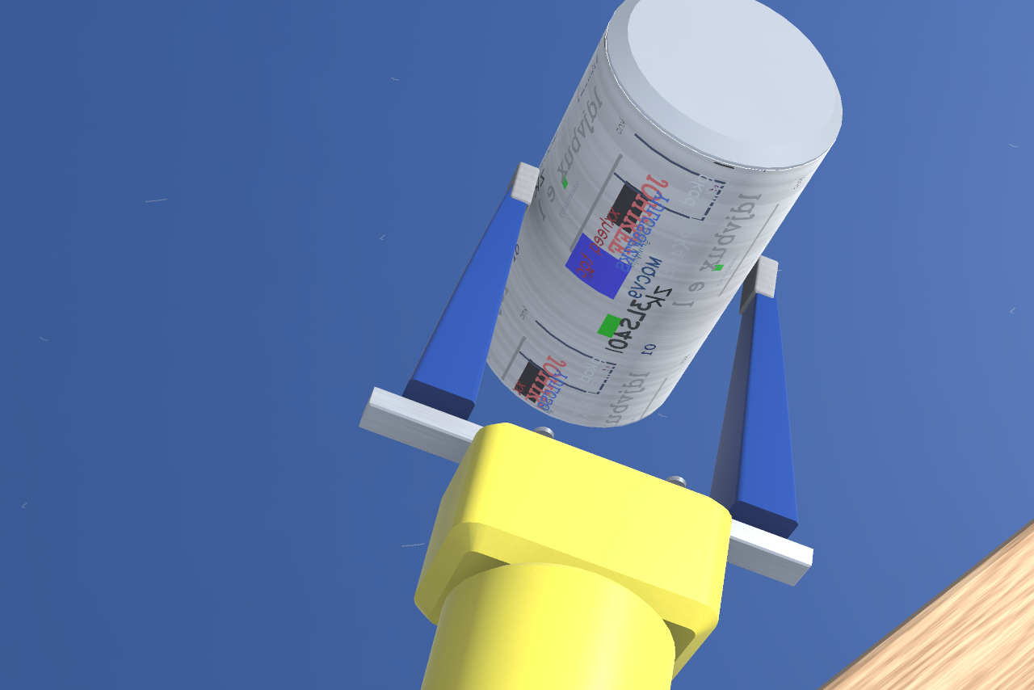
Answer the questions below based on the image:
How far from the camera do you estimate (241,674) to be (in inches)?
53.70

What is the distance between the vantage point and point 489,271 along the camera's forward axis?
1.512 feet

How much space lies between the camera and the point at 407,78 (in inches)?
57.20

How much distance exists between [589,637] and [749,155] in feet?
0.44

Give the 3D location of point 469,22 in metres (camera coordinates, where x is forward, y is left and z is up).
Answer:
(1.459, 0.039, 0.263)

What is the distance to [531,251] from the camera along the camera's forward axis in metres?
0.50

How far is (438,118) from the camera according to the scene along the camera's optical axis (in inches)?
56.87

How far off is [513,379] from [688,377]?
0.88 metres

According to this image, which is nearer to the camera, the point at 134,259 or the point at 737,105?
the point at 737,105

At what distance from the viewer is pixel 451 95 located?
144.8cm

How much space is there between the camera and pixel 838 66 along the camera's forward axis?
1.43 metres

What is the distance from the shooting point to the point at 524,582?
0.39m

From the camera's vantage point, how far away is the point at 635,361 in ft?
1.65

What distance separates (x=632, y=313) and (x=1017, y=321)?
963 mm

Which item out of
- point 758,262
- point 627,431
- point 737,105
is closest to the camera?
point 737,105

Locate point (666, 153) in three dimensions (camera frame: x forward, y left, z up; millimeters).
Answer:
(445, -37, 48)

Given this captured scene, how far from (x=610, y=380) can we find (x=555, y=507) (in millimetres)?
110

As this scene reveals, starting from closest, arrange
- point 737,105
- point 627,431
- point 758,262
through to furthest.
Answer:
point 737,105, point 758,262, point 627,431

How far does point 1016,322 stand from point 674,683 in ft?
1.25

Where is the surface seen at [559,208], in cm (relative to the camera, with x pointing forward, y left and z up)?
(48.0, -1.1, 3.7)

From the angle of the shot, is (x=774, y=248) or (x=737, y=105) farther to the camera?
(x=774, y=248)

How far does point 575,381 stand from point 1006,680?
20.3 centimetres

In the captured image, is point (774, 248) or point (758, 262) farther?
point (774, 248)
